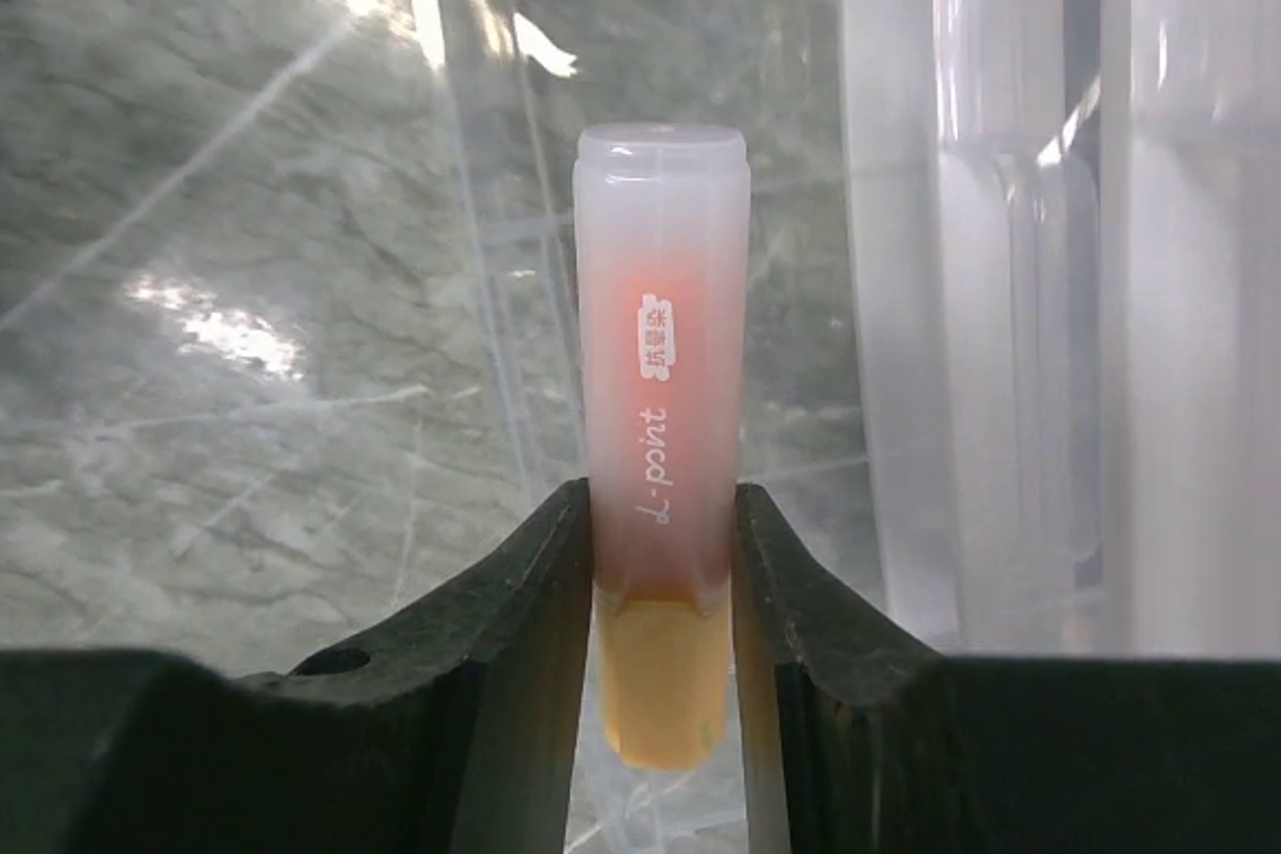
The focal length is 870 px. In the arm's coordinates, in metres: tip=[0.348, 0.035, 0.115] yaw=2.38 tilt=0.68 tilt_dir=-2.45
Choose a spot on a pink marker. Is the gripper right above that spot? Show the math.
Pink marker: at (661, 313)
Where the gripper would land: (661, 503)
Gap right in the picture ≈ 0.000 m
Gap up in the picture ≈ 0.035 m
Picture right, in the arm's axes = (cos(yaw), sin(yaw)) = (cos(2.38), sin(2.38)) = (-0.724, 0.690)
Picture up, in the arm's axes = (-sin(yaw), cos(yaw)) = (-0.690, -0.724)
Move = gap right * picture right + gap up * picture up = 0.000 * (-0.724, 0.690) + 0.035 * (-0.690, -0.724) = (-0.024, -0.025) m
New position = tip + move = (0.348, 0.035) + (-0.024, -0.025) = (0.324, 0.010) m
Length of the move = sqrt((-0.024)^2 + (-0.025)^2) = 0.035 m
Lined up (within 0.02 m)? 0.035 >= 0.02, so no
